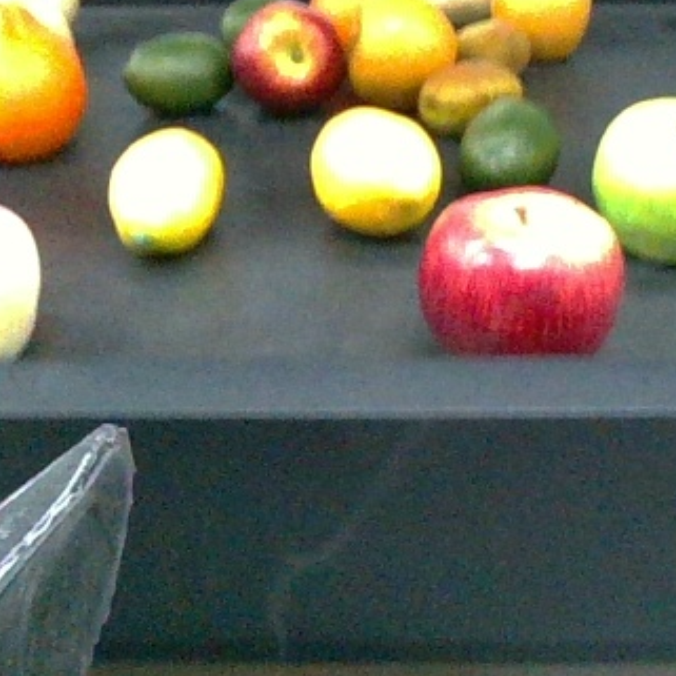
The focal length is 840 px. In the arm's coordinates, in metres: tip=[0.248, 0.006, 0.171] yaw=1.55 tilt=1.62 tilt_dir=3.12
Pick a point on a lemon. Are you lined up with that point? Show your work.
Lemon: at (165, 190)
Spot straight below the gripper: below the picture
Gap right in the picture ≈ -0.134 m
Gap up in the picture ≈ 0.330 m
Picture right, in the arm's axes = (cos(yaw), sin(yaw)) = (cos(1.55), sin(1.55)) = (0.021, 1.000)
Picture up, in the arm's axes = (-sin(yaw), cos(yaw)) = (-1.000, 0.021)
Move = gap right × picture right + gap up × picture up = -0.134 × (0.021, 1.000) + 0.330 × (-1.000, 0.021) = (-0.333, -0.127) m
Target = tip + move = (0.248, 0.006) + (-0.333, -0.127) = (-0.085, -0.121) m
Length of the move = √((-0.333)² + (-0.127)²) = 0.356 m
Lined up (within 0.02 m)? 0.356 ≥ 0.02, so no
